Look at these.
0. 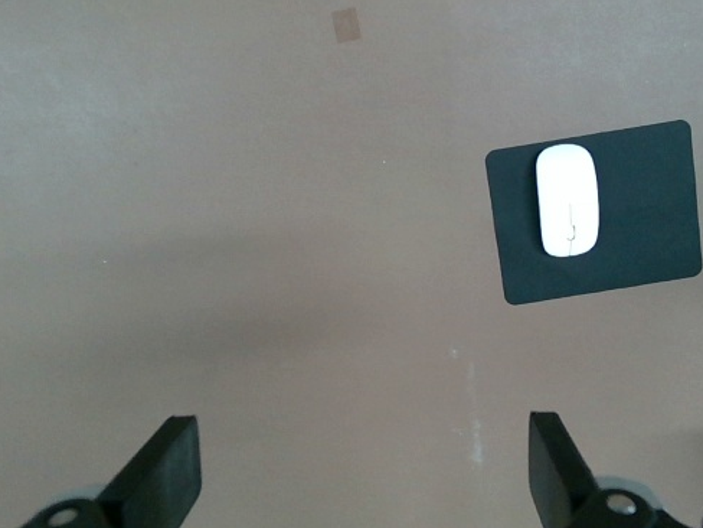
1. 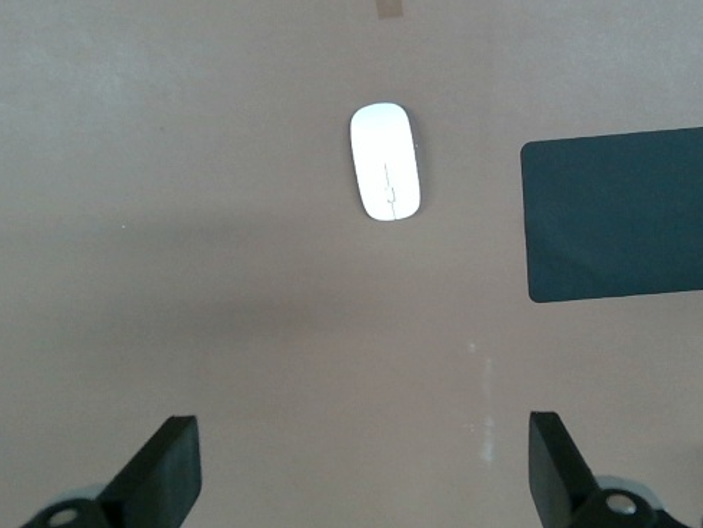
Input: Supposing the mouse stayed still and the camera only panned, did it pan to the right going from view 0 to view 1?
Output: yes
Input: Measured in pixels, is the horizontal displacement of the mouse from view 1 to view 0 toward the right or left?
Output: right
